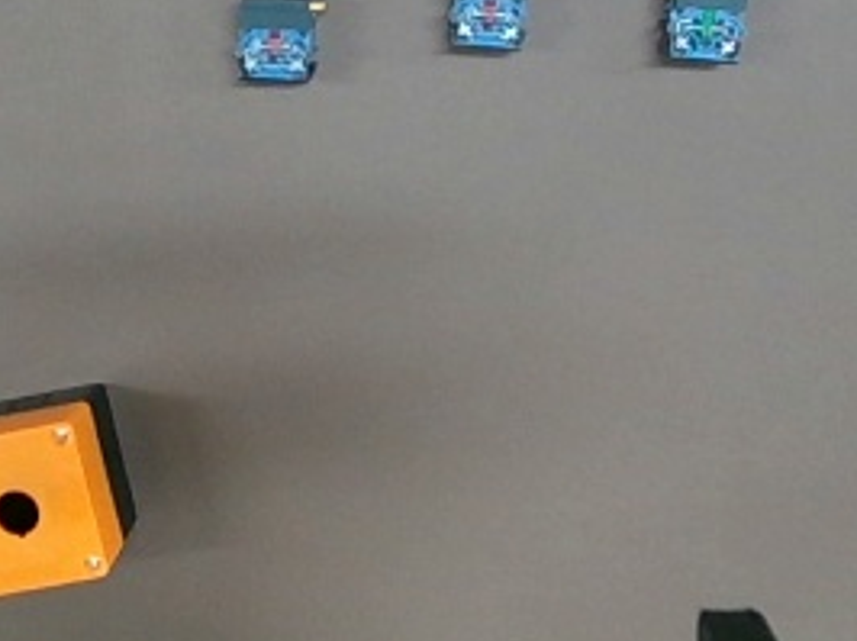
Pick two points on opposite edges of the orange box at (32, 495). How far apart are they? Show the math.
Physical size ≈ 8.9 cm
Edge pixels: (14, 402), (50, 585)
Size in pixels = √((50 - 14)² + (585 - 402)²) = 187 px
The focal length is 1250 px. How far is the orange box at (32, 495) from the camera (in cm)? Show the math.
Depth = focal length × physical size / size in pixels = 1250 × 8.9 / 187 = 59.5 cm
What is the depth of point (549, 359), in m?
0.634
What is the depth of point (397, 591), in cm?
65.3
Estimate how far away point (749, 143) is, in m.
0.617
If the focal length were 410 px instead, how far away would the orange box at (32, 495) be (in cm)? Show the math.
Depth = focal length × physical size / size in pixels = 410 × 8.9 / 187 = 19.5 cm
